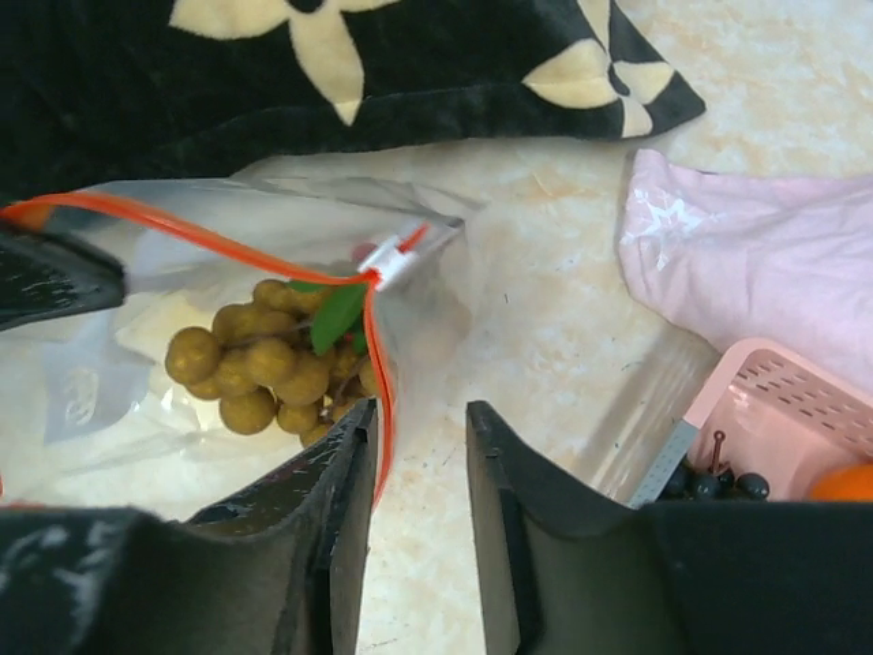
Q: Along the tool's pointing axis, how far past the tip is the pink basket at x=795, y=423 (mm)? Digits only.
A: 102
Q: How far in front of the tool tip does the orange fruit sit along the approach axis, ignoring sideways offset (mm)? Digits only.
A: 54
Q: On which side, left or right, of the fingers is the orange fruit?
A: right
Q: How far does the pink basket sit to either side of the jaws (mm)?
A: right 249
